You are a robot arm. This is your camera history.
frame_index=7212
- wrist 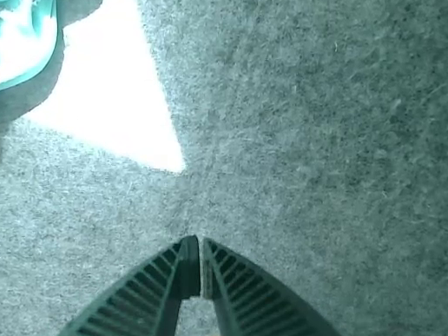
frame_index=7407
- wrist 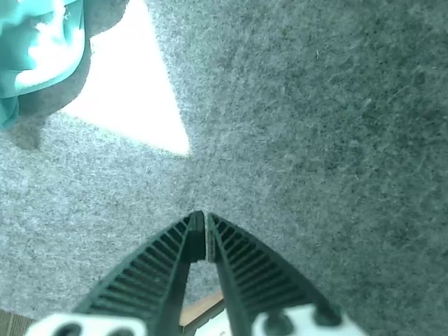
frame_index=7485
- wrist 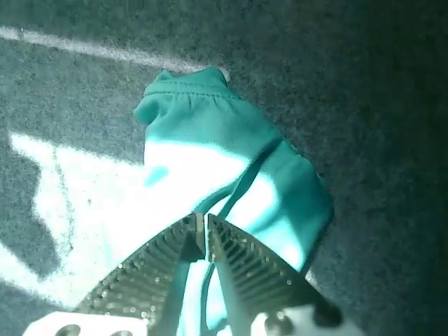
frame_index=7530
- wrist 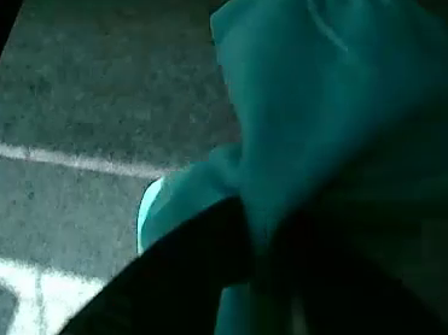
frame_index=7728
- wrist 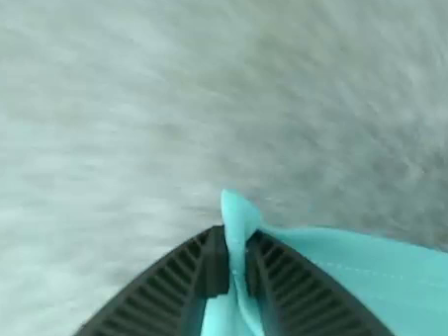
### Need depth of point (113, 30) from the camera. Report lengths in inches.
About 7.9 in from the camera.

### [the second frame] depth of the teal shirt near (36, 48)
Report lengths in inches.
Depth: 7.2 in.

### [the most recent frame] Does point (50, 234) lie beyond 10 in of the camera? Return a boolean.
False

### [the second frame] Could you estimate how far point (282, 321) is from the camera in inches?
2.9 in.

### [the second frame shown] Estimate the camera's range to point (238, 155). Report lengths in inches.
Around 8.5 in.

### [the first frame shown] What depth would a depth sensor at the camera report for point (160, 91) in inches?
Approximately 8.4 in.

